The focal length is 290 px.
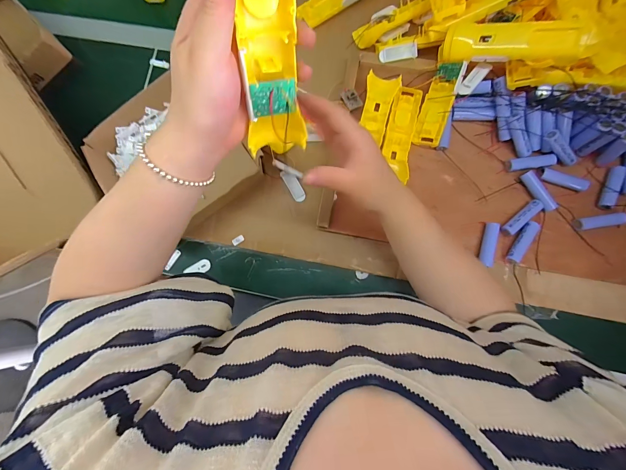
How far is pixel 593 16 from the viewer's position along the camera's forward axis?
381mm

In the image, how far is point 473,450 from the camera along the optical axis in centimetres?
16.9

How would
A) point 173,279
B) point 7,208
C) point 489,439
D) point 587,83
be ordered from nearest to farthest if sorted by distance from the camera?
point 489,439, point 173,279, point 587,83, point 7,208

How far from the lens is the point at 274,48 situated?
0.215m

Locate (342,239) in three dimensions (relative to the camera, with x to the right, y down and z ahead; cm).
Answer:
(4.8, 0.8, 47.4)

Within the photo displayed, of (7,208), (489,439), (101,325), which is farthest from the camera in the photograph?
(7,208)

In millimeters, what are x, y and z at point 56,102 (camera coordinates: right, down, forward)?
(-470, -243, 532)

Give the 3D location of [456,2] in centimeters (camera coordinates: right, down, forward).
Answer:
(20.4, -33.0, 41.2)

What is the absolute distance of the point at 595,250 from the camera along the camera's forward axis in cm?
43.7

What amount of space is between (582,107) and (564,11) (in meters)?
0.129

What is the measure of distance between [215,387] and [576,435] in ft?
0.792

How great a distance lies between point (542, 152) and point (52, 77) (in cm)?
82.9

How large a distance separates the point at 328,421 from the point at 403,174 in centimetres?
35.7

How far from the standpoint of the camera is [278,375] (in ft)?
0.711

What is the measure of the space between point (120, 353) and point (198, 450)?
3.97 inches

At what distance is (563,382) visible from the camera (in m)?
0.216

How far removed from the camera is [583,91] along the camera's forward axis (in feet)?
1.286

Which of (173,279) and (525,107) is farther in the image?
(525,107)

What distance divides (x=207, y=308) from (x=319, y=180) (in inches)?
6.84

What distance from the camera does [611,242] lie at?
0.430m

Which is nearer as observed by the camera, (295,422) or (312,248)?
(295,422)

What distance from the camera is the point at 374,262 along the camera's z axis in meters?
0.466

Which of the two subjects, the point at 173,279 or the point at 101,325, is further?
the point at 173,279
